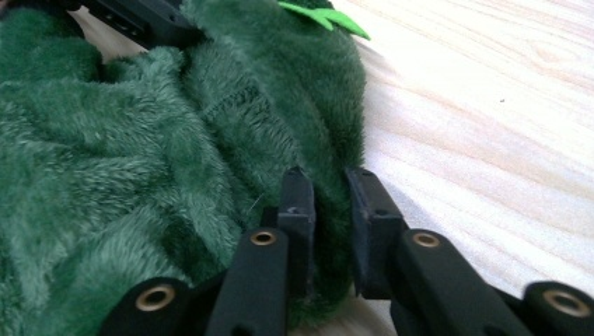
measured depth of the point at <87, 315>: 64mm.
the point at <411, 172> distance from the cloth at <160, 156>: 90mm.
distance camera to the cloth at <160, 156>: 88mm.
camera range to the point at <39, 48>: 89mm.
